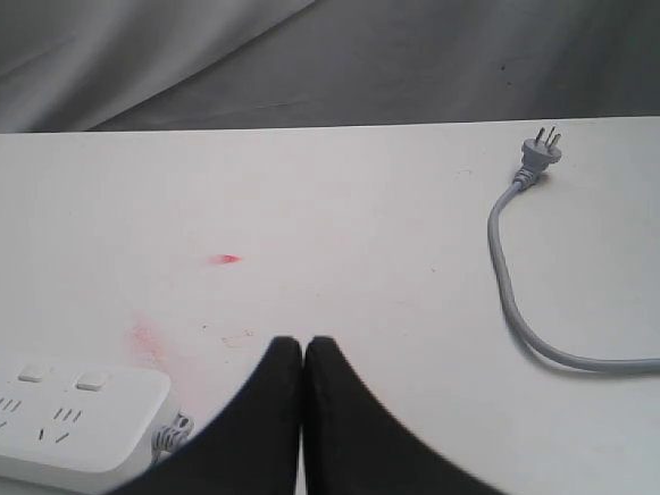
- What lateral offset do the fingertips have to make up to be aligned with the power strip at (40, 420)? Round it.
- 0.14 m left.
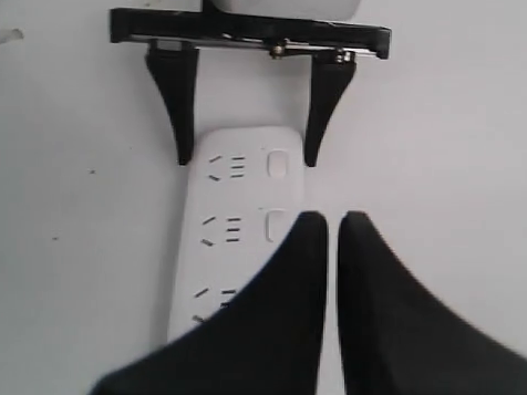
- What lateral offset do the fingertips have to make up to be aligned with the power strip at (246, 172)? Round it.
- 0.05 m left.
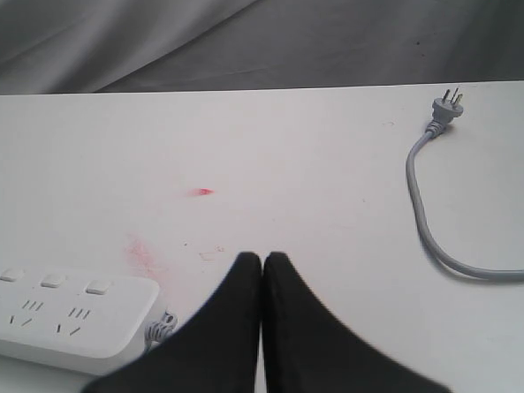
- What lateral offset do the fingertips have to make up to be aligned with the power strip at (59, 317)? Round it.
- 0.14 m left.
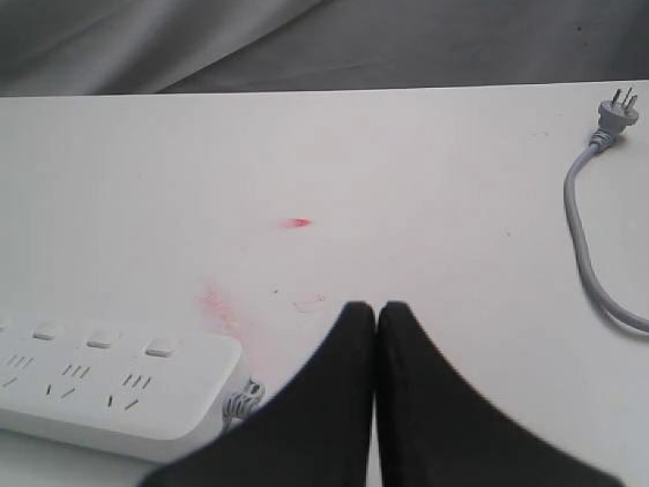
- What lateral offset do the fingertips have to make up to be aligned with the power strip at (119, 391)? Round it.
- 0.13 m left.
